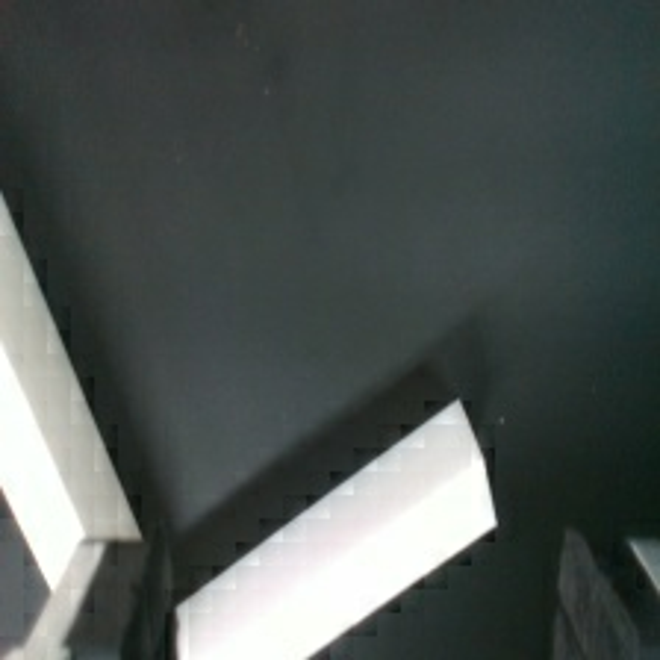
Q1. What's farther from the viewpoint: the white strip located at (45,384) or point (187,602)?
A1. point (187,602)

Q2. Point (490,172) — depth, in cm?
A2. 19.7 cm

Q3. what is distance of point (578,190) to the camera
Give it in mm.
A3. 203 mm

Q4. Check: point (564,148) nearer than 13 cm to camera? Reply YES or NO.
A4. NO

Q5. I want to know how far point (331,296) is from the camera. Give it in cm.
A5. 20.2 cm

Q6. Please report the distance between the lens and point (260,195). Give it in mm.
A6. 190 mm

